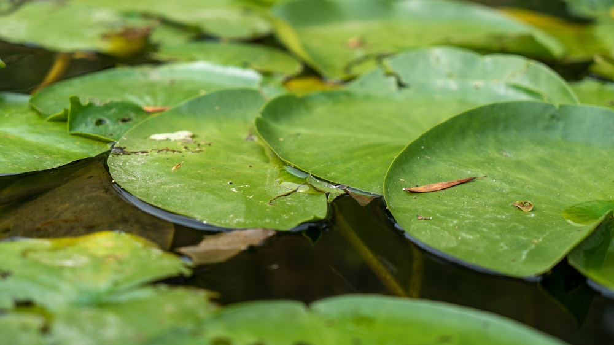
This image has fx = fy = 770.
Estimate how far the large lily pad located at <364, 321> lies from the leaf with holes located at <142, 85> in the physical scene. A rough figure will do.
37 cm.
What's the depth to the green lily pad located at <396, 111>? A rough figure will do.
66 cm.
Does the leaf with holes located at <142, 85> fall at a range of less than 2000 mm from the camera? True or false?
True.
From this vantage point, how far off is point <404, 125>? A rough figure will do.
63 cm.
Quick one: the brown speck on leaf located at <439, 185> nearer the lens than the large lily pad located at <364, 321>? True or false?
False.
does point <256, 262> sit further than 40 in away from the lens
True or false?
False.
